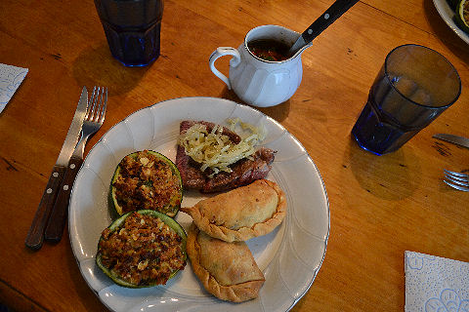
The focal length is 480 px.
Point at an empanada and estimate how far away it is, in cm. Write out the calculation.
Pixel: (240, 212)
Opposite edges: (193, 221), (285, 202)
Size in the image = sqrt((285 - 193)^2 + (221 - 202)^2) = 94 px
Actual size ≈ 10.1 cm
Distance = focal length * actual size / size in the image = 480 * 10.1 / 94 = 51.6 cm
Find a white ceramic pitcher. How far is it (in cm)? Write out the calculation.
Pixel: (260, 70)
Opposite edges: (214, 73), (301, 65)
Size in the image = sqrt((301 - 214)^2 + (73 - 65)^2) = 87 px
Actual size ≈ 10.5 cm
Distance = focal length * actual size / size in the image = 480 * 10.5 / 87 = 57.9 cm
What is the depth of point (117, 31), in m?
0.583
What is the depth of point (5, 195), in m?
0.531
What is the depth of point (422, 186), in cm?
60.0
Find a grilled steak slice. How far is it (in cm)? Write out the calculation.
Pixel: (222, 178)
Opposite edges: (176, 165), (271, 168)
Size in the image = sqrt((271 - 176)^2 + (168 - 165)^2) = 95 px
Actual size ≈ 11.0 cm
Distance = focal length * actual size / size in the image = 480 * 11.0 / 95 = 55.6 cm
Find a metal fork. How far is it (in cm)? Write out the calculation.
Pixel: (77, 162)
Opposite edges: (48, 240), (103, 88)
Size in the image = sqrt((103 - 48)^2 + (240 - 88)^2) = 162 px
Actual size ≈ 18.4 cm
Distance = focal length * actual size / size in the image = 480 * 18.4 / 162 = 54.5 cm
